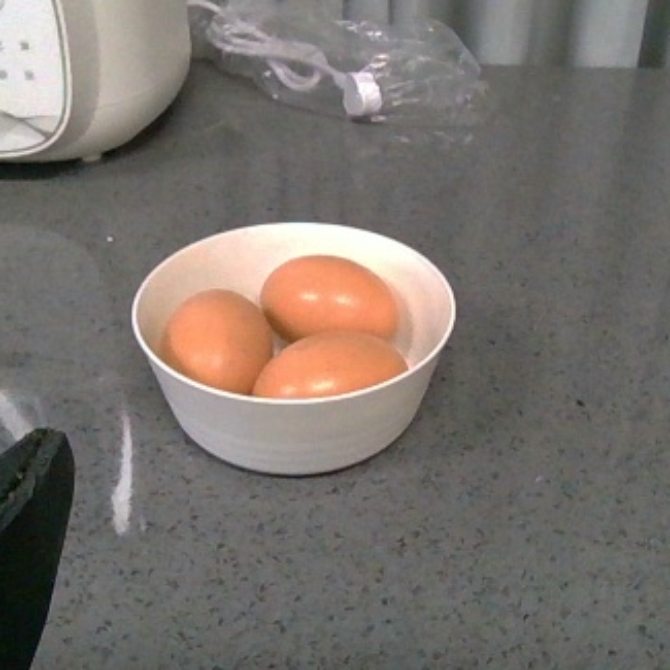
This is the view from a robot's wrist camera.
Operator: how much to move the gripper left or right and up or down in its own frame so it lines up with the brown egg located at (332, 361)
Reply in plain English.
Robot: To line the gripper up with the brown egg located at (332, 361) in its own frame, it should move 0.5 centimetres to the left and 9.6 centimetres down.
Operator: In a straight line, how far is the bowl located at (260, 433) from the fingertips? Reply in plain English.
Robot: From the fingertips, the distance to the bowl comes to 17.2 centimetres.
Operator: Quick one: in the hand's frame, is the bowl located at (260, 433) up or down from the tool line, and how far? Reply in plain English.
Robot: The up/down offset of the bowl located at (260, 433) from the tool axis, in gripper coordinates, is 11.1 centimetres down.
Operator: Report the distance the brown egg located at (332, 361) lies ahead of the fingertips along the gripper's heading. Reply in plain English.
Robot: The along-axis distance from the fingertips to the brown egg located at (332, 361) works out to 14.8 centimetres.
